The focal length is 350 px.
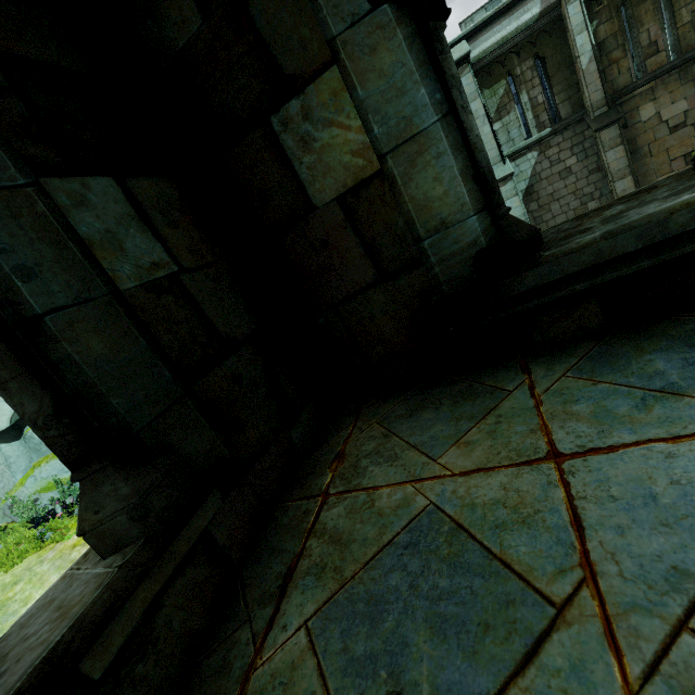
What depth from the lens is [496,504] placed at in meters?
1.01

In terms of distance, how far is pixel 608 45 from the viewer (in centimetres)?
1205

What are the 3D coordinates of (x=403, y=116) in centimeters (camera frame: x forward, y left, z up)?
(137, -22, 91)

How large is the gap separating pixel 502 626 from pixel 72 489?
28.0 meters

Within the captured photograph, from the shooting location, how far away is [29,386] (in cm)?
98

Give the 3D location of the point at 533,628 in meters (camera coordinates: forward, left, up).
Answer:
(0.72, -0.38, -0.58)

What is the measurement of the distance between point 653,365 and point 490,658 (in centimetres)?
106

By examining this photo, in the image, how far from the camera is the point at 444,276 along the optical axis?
5.23ft

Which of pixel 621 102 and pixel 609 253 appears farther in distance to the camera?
pixel 621 102

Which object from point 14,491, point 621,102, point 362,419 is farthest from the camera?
point 14,491

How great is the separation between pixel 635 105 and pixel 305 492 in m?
17.8

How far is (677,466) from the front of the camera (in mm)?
860

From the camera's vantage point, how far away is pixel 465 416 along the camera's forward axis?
4.72 ft

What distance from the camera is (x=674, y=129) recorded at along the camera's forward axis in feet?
40.5

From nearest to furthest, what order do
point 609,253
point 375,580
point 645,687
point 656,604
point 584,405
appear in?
point 645,687
point 656,604
point 375,580
point 584,405
point 609,253

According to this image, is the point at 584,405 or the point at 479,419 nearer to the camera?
the point at 584,405

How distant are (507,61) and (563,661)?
17.6 m

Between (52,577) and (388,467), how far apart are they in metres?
18.9

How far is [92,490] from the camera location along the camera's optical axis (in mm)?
1056

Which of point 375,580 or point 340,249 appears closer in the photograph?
point 375,580

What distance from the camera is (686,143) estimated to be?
40.6 feet

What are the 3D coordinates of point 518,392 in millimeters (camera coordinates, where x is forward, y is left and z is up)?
(1407, -693, -182)

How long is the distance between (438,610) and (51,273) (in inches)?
56.3
